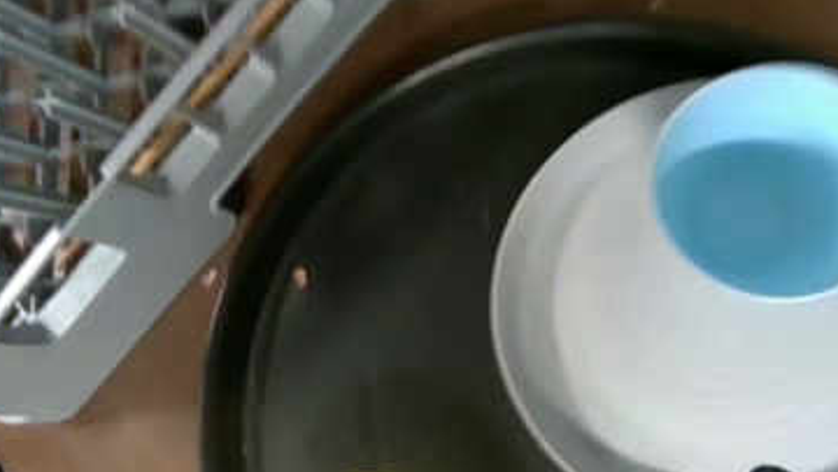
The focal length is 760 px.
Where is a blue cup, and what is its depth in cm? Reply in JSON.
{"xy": [783, 173], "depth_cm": 28.1}
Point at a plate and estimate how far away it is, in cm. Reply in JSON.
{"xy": [685, 382], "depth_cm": 32.1}
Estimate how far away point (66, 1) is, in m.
0.458
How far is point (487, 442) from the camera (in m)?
0.347
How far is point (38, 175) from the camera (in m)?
0.443
